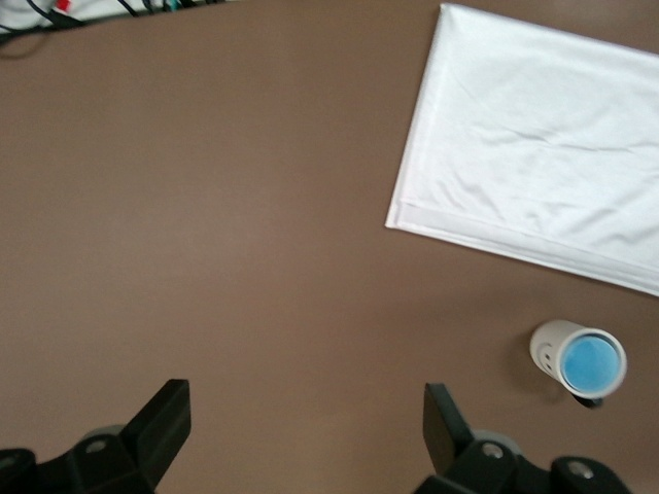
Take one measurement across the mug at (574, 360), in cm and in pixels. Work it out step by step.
Actual size ≈ 9.3 cm
Opposite edges: (557, 382), (600, 329)
Apparent size = √((600 - 557)² + (382 - 329)²) = 68 px
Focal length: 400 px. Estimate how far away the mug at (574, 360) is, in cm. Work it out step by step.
Depth = focal length × actual size / apparent size = 400 × 9.3 / 68 = 54.7 cm
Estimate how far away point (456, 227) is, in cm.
61.6
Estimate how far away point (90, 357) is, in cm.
62.4
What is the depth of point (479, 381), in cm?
62.7
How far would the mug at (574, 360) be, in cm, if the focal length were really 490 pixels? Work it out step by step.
Depth = focal length × actual size / apparent size = 490 × 9.3 / 68 = 67.0 cm
